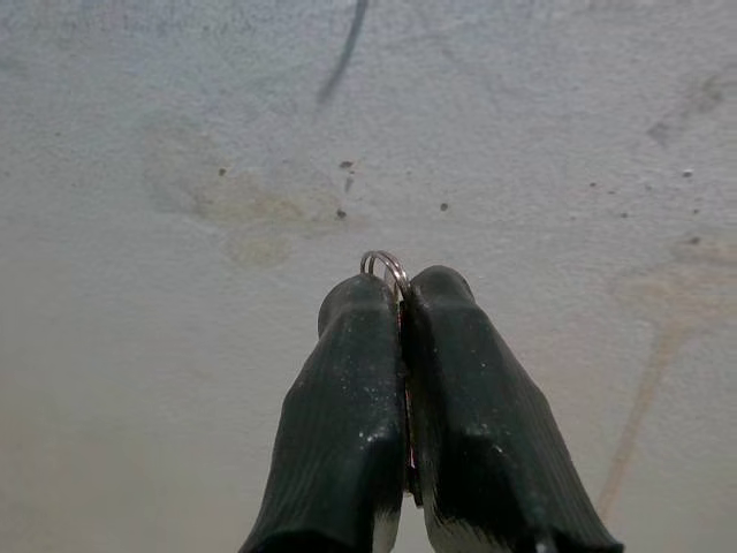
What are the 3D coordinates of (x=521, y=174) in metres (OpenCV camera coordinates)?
(0.068, -0.041, 0.206)

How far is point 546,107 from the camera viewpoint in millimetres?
192

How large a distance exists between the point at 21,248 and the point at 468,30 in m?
0.286

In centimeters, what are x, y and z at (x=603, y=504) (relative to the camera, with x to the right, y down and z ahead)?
(14.5, 14.4, 28.2)

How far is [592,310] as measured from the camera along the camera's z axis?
0.749 feet

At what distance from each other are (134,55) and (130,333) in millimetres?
170

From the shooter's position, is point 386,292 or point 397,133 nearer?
point 386,292

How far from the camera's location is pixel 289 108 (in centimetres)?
21.6

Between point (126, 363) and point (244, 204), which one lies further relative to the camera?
point (126, 363)

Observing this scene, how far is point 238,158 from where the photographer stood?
23.3 cm

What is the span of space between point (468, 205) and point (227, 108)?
0.401 ft

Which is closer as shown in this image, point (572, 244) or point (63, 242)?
point (572, 244)

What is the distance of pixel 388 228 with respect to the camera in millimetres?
232

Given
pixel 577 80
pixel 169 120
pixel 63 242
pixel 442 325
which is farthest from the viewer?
pixel 63 242

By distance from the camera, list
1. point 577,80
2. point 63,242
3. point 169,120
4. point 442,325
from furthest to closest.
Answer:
1. point 63,242
2. point 169,120
3. point 577,80
4. point 442,325

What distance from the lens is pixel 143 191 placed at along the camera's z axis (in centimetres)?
25.3

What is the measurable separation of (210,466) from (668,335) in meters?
0.309

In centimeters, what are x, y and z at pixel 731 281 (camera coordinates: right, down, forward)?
(16.4, 0.7, 20.8)

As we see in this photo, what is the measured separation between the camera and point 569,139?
19.6 cm

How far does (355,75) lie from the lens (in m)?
0.204

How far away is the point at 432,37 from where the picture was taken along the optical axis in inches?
7.48

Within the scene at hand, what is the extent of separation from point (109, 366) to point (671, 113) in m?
0.352

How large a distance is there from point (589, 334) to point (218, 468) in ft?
0.891
